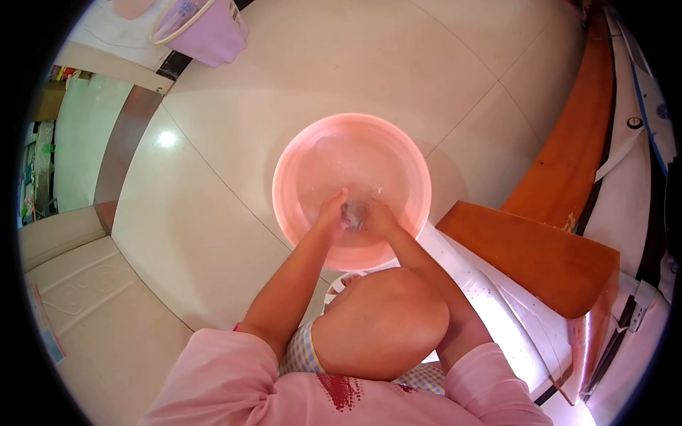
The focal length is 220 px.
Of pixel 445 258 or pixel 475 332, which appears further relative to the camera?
pixel 445 258

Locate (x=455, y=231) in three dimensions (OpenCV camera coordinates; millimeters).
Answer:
(228, 41, 441)

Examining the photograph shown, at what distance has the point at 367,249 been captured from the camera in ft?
1.65

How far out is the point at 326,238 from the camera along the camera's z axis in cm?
39.3

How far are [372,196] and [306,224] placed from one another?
0.17m

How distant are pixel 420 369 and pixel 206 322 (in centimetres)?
71.7

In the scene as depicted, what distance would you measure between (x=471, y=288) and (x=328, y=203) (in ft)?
1.73

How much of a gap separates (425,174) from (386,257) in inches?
7.80

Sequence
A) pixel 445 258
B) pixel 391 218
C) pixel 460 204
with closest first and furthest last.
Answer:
pixel 391 218 → pixel 460 204 → pixel 445 258

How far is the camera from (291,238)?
0.45m

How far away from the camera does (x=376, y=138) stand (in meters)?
0.44

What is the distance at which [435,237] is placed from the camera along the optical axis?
1.816 feet

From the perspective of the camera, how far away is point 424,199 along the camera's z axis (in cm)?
43.5

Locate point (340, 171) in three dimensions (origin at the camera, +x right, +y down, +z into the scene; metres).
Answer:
(-0.026, -0.093, 0.482)

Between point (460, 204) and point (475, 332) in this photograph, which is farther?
point (460, 204)

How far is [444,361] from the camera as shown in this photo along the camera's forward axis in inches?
9.08

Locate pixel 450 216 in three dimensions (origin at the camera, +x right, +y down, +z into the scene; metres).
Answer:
(0.252, 0.007, 0.518)

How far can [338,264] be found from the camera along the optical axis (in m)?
0.45

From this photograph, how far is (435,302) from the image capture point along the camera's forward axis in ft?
0.70

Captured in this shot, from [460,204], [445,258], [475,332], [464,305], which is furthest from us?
[445,258]

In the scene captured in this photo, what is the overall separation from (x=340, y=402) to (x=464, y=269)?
550 mm

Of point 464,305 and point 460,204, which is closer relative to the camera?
point 464,305

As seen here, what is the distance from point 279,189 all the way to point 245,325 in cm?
27.2
